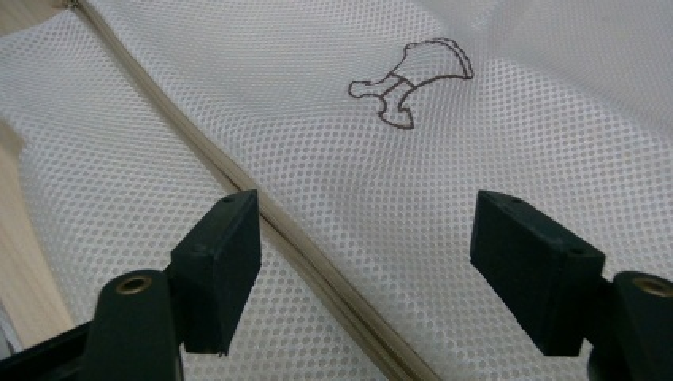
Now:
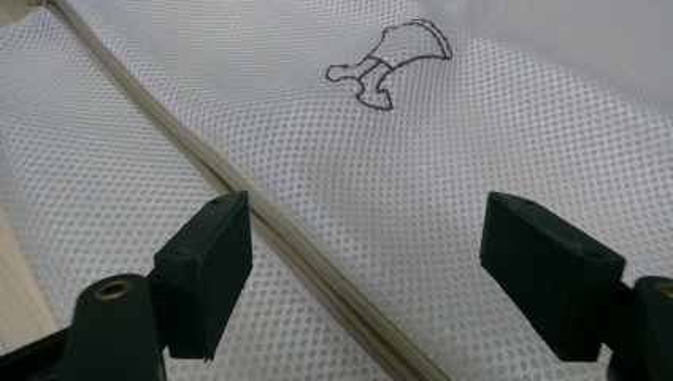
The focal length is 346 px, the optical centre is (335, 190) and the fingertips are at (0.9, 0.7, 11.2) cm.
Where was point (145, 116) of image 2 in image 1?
[167, 125]
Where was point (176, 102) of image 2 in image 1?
[199, 112]
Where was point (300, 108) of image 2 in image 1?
[324, 124]
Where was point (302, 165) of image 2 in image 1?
[324, 183]
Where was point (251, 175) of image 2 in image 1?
[273, 189]
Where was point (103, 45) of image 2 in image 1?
[128, 51]
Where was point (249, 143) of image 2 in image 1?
[272, 158]
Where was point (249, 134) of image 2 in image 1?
[273, 148]
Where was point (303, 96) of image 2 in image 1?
[327, 111]
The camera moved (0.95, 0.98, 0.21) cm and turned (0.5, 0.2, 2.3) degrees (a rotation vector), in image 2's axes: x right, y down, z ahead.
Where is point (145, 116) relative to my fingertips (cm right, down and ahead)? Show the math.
Match in image 1: (167, 125)
Lens distortion: small
Without the rotation = (167, 125) rotated by (-0.5, -0.2, -2.3) degrees = (163, 135)
Disparity in y = 135 − 116 = 19 px
Pixels from centre = 135 − 190 = -55 px
Depth = (focal length × move down − pixels from centre × move ahead) ÷ disparity = (346 × 0.98 − (-55) × 0.21) ÷ 19 = (339.08 − (-11.55)) ÷ 19 = 350.63 ÷ 19 = 18.5 cm
Right of the camera = (x − centre x) × depth ÷ focal length = (145 − 335) × 18.5 ÷ 346 = -10.2 cm
Down from the camera = (y − centre y) × depth ÷ focal length = (116 − 190) × 18.5 ÷ 346 = -4.0 cm
Offset = (right, down, depth) − fingertips = (-10.2, -4.0, 18.5) − (0.9, 0.7, 11.2) = (-11.1, -4.7, 7.3) cm
Between the fingers? no
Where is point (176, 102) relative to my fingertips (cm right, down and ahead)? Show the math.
Match in image 1: (199, 112)
Lens distortion: small
Without the rotation = (199, 112) rotated by (-0.5, -0.2, -2.3) degrees = (195, 121)
Disparity in x = 195 − 176 = 19 px
Pixels from centre = 195 − 335 = -140 px
Depth = (focal length × move right − pixels from centre × move ahead) ÷ disparity = (346 × 0.95 − (-140) × 0.21) ÷ 19 = (328.7 − (-29.4)) ÷ 19 = 358.1 ÷ 19 = 18.8 cm
Right of the camera = (x − centre x) × depth ÷ focal length = (176 − 335) × 18.8 ÷ 346 = -8.6 cm
Down from the camera = (y − centre y) × depth ÷ focal length = (102 − 190) × 18.8 ÷ 346 = -4.8 cm
Offset = (right, down, depth) − fingertips = (-8.6, -4.8, 18.8) − (0.9, 0.7, 11.2) = (-9.5, -5.5, 7.6) cm
Between the fingers? no
